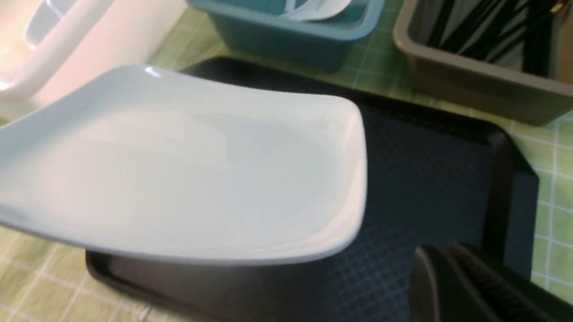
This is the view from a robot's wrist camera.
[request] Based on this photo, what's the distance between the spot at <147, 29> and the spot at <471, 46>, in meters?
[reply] around 0.41 m
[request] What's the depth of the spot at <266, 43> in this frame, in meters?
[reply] around 0.50 m
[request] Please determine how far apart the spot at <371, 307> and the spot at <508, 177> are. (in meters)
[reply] around 0.20 m
